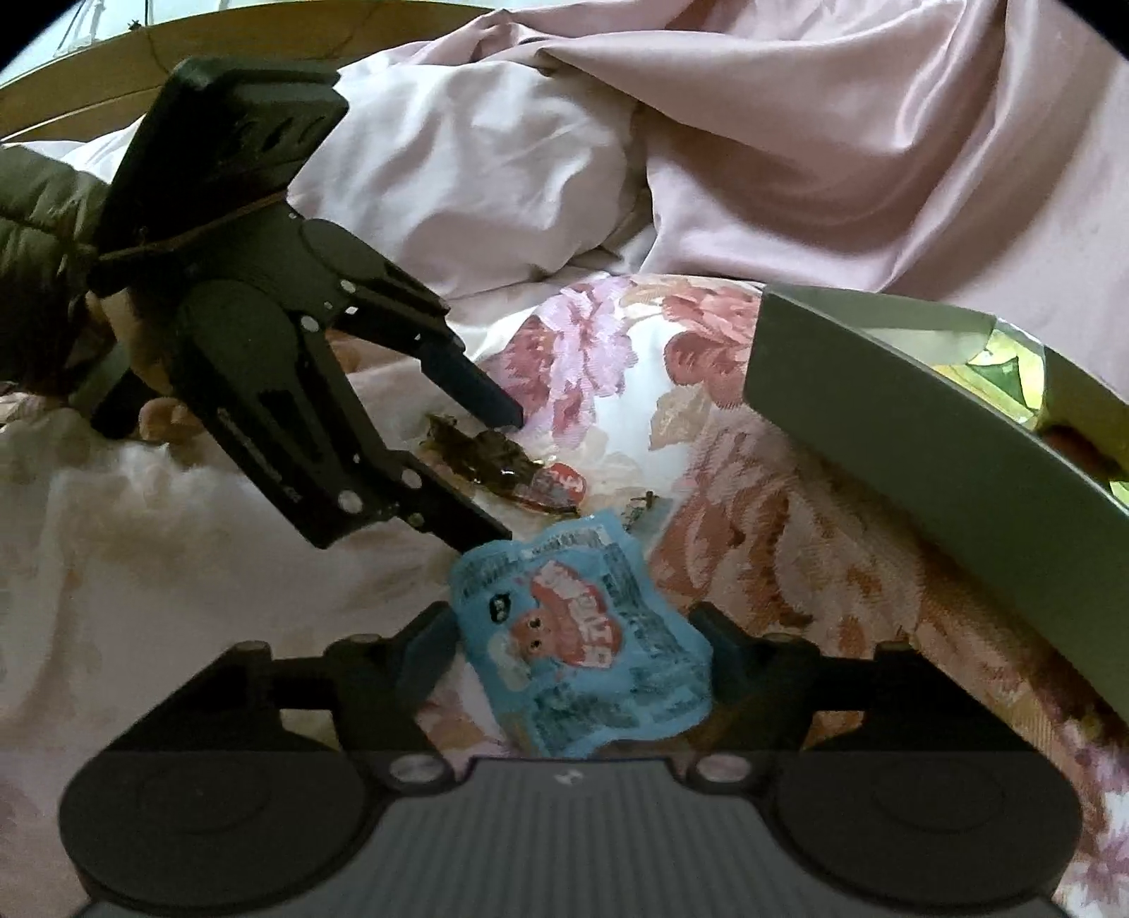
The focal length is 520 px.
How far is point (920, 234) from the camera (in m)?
0.27
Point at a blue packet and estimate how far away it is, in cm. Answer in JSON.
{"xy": [582, 658], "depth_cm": 12.2}
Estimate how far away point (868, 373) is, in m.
0.10
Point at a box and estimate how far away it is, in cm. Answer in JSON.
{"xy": [844, 371], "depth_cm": 11.2}
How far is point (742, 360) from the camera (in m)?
0.19
